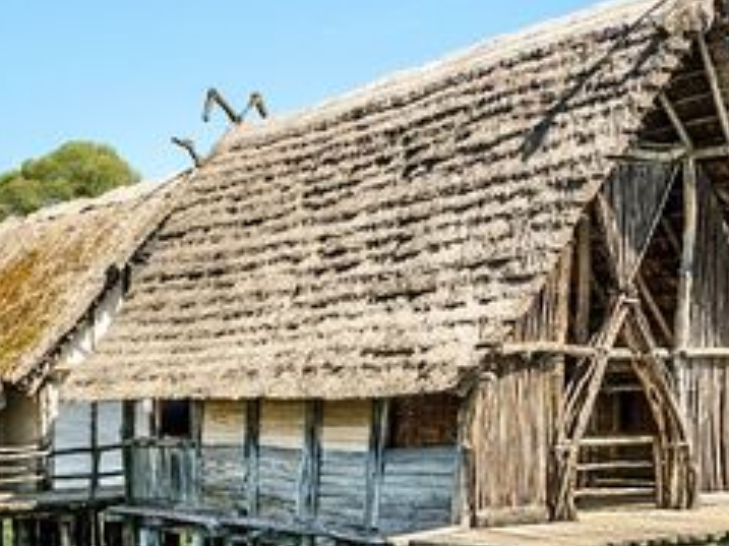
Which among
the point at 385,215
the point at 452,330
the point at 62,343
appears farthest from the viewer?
the point at 62,343

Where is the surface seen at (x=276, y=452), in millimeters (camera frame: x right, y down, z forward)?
(-1139, 2315, 19740)

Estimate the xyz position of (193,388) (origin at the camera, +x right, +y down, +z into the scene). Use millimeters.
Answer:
(-2226, 1510, 19993)

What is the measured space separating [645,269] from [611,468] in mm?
2603

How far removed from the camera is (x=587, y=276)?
1828 centimetres

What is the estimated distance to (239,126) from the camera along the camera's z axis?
1051 inches

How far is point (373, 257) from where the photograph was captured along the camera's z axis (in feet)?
61.8

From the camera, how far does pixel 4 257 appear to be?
3061 cm

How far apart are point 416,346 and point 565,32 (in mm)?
5181

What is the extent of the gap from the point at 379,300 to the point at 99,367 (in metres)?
6.52

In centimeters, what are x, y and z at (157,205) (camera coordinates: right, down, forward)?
(-340, -110, 2530)

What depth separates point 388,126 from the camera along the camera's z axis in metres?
21.3

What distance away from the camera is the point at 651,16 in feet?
58.6

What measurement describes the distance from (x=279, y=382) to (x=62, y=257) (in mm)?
10121

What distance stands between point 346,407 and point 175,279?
18.8 feet

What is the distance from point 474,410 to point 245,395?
326 cm

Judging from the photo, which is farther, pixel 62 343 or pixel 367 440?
pixel 62 343

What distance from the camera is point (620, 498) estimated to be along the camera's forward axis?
63.8 feet

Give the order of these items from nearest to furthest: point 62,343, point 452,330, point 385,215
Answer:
1. point 452,330
2. point 385,215
3. point 62,343

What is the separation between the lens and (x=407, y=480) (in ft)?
57.1

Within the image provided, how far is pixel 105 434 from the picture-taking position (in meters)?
25.3

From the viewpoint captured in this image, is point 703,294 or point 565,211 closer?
point 565,211
